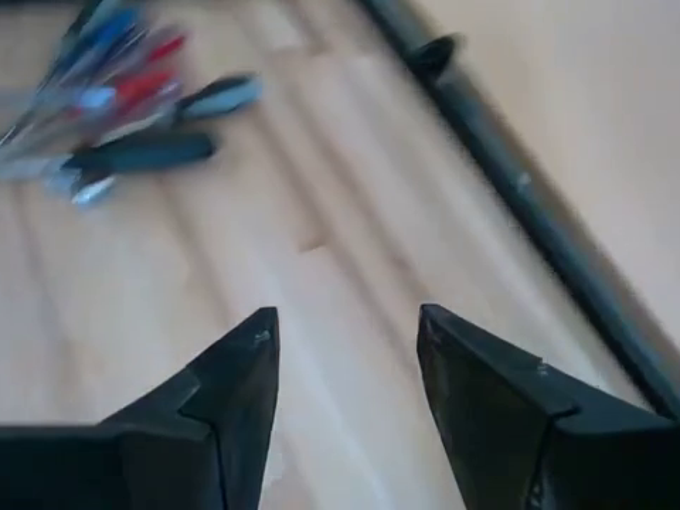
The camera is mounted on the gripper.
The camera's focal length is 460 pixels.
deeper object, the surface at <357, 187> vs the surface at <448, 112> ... surface at <448, 112>
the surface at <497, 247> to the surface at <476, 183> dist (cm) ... 7
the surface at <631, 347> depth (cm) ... 44
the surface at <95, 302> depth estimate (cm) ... 31
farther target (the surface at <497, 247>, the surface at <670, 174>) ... surface at <670, 174>
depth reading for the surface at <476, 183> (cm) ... 49
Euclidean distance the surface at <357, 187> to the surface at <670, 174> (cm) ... 46
